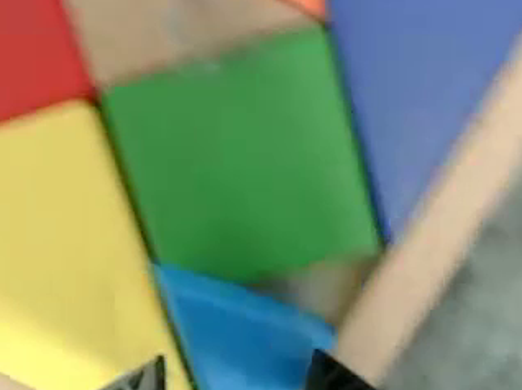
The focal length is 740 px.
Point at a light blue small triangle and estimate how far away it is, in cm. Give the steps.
Pixel: (243, 354)
Opposite edges: (194, 377), (329, 326)
Size in the image = √((329 − 194)² + (377 − 326)²) = 144 px
Real size ≈ 2.6 cm
Distance from the camera = focal length × real size / size in the image = 740 × 2.6 / 144 = 13.4 cm
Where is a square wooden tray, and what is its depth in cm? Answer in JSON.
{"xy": [494, 156], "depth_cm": 12.3}
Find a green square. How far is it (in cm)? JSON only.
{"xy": [240, 156], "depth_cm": 12.4}
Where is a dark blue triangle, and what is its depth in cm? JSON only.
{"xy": [429, 25], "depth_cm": 11.7}
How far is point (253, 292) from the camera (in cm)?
13.2
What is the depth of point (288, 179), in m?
0.124
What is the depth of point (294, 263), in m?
0.129
